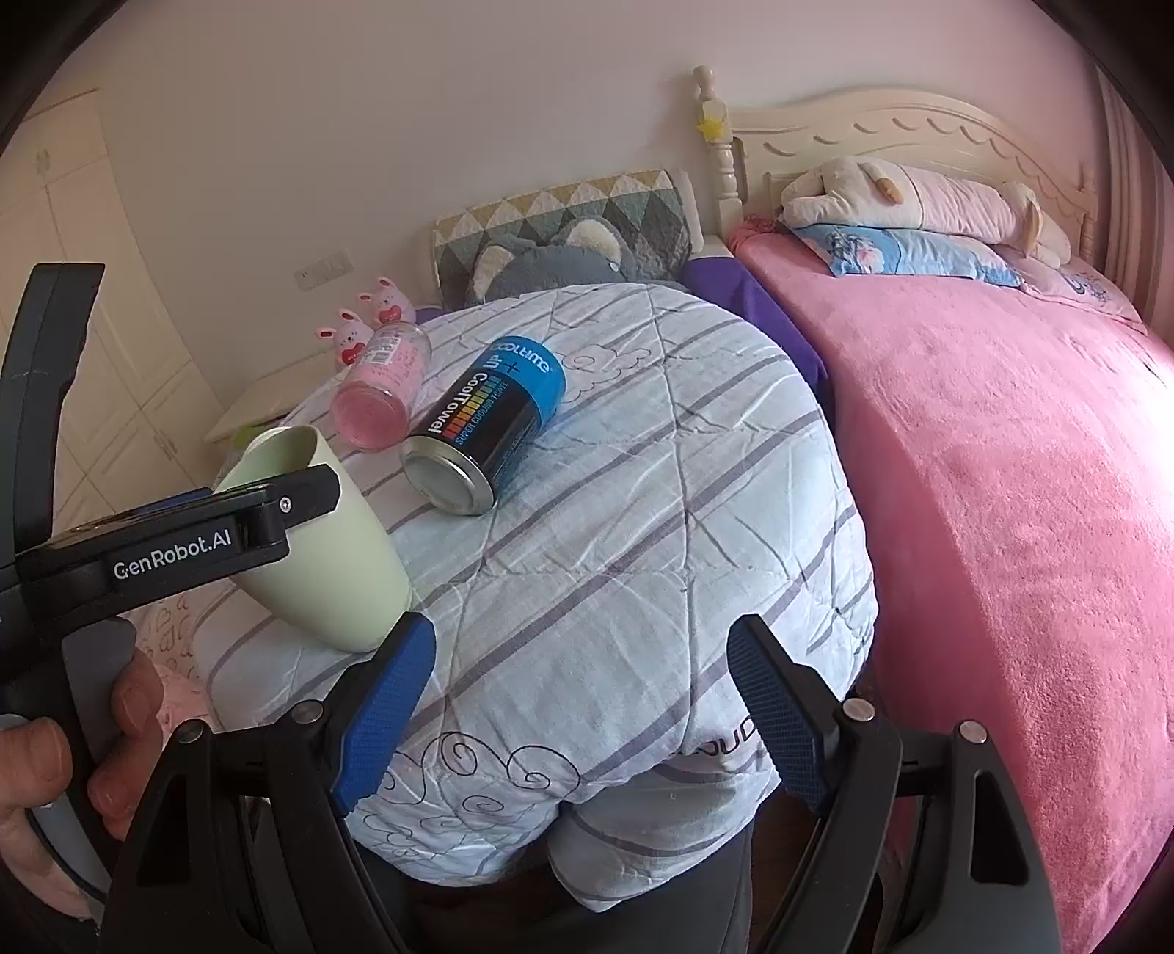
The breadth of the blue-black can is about 0.059m.
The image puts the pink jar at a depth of 0.322m.
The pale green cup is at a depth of 0.175m.
